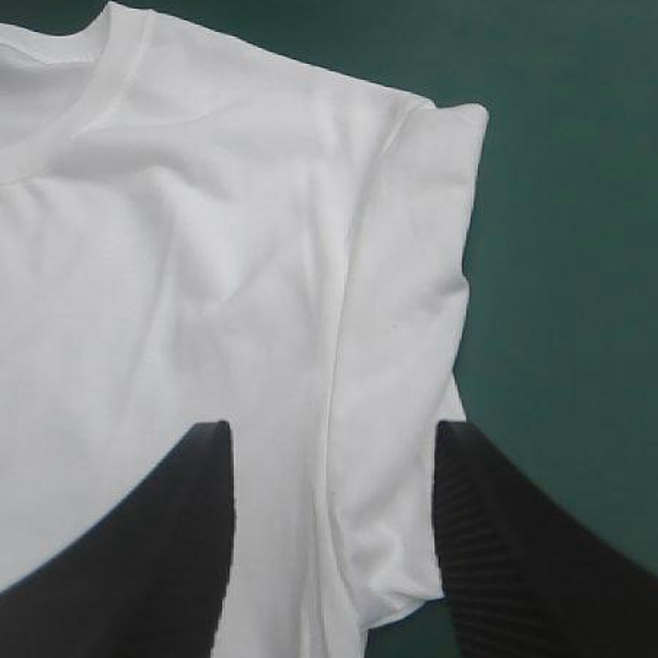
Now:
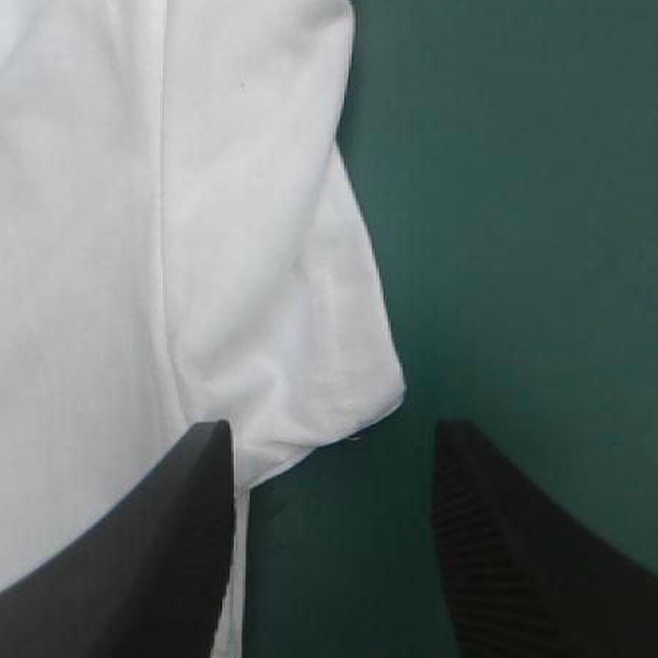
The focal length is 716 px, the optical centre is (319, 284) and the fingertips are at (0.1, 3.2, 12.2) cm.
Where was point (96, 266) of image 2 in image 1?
[276, 443]
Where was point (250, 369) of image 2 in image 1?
[379, 532]
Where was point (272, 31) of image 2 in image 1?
[415, 295]
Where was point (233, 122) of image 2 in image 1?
[385, 350]
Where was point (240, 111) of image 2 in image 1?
[390, 343]
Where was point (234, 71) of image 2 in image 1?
[389, 318]
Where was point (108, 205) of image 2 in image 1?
[290, 400]
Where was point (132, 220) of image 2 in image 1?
[308, 411]
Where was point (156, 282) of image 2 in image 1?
[322, 455]
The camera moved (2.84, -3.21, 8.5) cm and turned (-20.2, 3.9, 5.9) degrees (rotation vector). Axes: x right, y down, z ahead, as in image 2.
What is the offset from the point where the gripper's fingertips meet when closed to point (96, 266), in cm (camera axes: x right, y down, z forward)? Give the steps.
Match in image 1: (276, 443)
Lens distortion: small
Corrected for the turn = (276, 443) rotated by (20.2, -3.9, -5.9) degrees = (231, 194)
Shift in x = 231 − 96 = 135 px
Pixels from centre = 231 − 319 = -88 px
Depth = (focal length × move right − pixels from centre × move ahead) / shift = (716 × 2.84 − (-88) × 8.5) / 135 = (2033.44 − (-748)) / 135 = 2781.44 / 135 = 20.6 cm
Right of the camera = (x − centre x) × depth / focal length = (96 − 319) × 20.6 / 716 = -6.4 cm
Down from the camera = (y − centre y) × depth / focal length = (266 − 284) × 20.6 / 716 = -0.5 cm
From the fingertips = (right, down, depth) − fingertips = (-6.4, -0.5, 20.6) − (0.1, 3.2, 12.2) = (-6.5, -3.7, 8.4) cm
Between the fingers? no
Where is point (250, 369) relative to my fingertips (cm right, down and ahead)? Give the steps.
Match in image 1: (379, 532)
Lens distortion: small
Corrected for the turn = (379, 532) rotated by (20.2, -3.9, -5.9) degrees = (339, 266)
Shift in y = 266 − 369 = -103 px
Pixels from centre = 266 − 284 = -18 px
Depth = (focal length × move down − pixels from centre × move ahead) / shift = (716 × (-3.21) − (-18) × 8.5) / (-103) = (-2298.36 − (-153)) / (-103) = -2145.36 / (-103) = 20.8 cm
Right of the camera = (x − centre x) × depth / focal length = (250 − 319) × 20.8 / 716 = -2.0 cm
Down from the camera = (y − centre y) × depth / focal length = (369 − 284) × 20.8 / 716 = 2.5 cm
From the fingertips = (right, down, depth) − fingertips = (-2.0, 2.5, 20.8) − (0.1, 3.2, 12.2) = (-2.1, -0.7, 8.6) cm
Between the fingers? no
